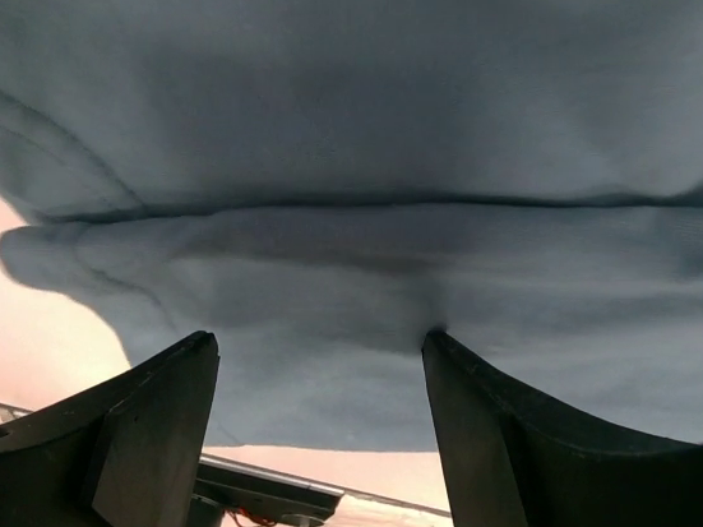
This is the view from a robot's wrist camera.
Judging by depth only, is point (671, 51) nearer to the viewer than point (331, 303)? Yep.
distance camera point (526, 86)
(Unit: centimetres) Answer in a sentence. It's 9.4 centimeters away.
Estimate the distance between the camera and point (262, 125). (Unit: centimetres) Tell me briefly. Close to 10.8 centimeters.
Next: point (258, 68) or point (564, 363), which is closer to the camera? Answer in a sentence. Point (258, 68) is nearer.
